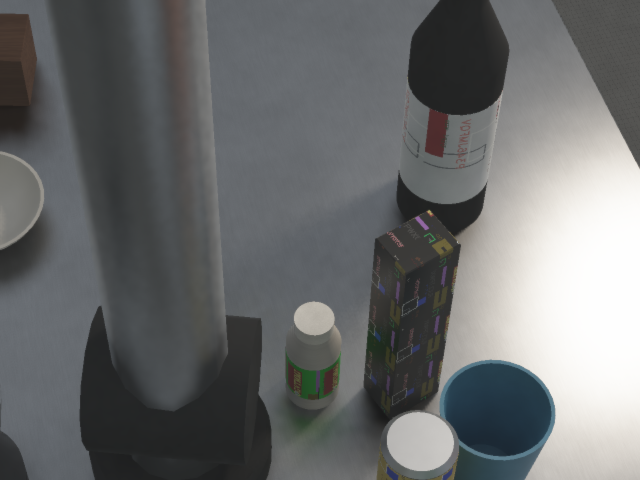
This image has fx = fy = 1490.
[INFO] dist the bottle at 313,357 to the cup at 497,419: 147 mm
[INFO] distance between the box at 409,312 and the point at 74,436: 288 mm
[INFO] the box at 409,312 depth from viewpoint: 1050 mm
